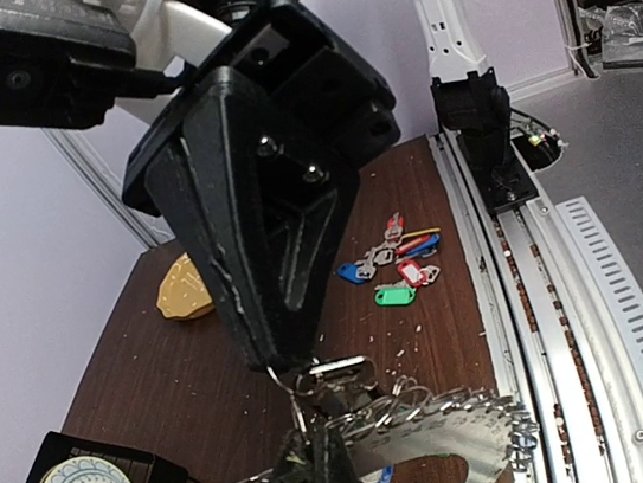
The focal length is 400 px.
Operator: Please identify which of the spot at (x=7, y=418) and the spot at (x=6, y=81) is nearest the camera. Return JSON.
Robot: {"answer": "spot at (x=6, y=81)"}
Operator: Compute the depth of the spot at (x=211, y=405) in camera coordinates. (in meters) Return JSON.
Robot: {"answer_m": 0.454}
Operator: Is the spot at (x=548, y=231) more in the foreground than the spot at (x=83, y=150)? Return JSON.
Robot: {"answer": true}
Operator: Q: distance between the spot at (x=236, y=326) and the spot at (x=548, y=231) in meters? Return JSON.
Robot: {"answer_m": 0.404}
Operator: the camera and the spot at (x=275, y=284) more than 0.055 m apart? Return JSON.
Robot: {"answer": true}
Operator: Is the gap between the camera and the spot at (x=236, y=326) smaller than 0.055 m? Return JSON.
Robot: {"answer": false}
